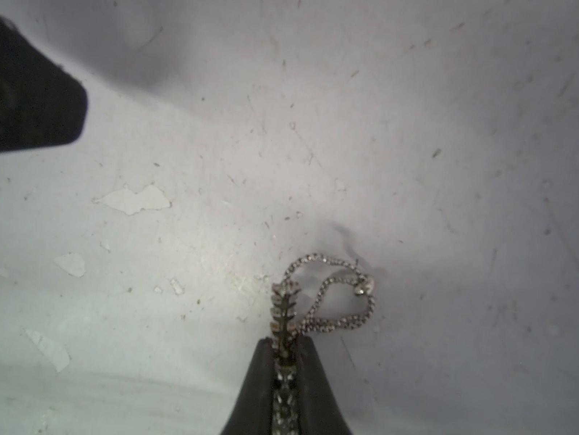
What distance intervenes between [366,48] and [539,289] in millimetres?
97

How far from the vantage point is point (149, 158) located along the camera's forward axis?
0.103m

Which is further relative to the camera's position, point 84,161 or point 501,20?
point 84,161

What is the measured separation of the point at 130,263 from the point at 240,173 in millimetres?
65

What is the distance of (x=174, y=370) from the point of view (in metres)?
0.111

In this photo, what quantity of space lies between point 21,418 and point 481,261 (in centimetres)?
23.3

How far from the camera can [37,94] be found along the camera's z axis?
5.2cm

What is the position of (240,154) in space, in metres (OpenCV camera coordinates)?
(-0.020, -0.024, 0.097)

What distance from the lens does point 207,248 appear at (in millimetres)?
103

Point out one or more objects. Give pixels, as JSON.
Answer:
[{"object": "silver jewelled chain band", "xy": [284, 309]}]

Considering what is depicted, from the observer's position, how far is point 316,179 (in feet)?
0.305

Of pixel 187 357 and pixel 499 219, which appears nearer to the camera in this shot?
pixel 499 219

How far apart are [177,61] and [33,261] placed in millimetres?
117

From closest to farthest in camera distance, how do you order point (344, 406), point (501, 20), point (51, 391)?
1. point (501, 20)
2. point (344, 406)
3. point (51, 391)

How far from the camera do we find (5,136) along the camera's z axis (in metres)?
0.051

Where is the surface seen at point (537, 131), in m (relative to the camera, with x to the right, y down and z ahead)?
(0.080, -0.026, 0.081)

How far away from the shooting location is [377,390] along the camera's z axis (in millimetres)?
98

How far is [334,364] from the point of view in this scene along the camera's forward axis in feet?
0.326
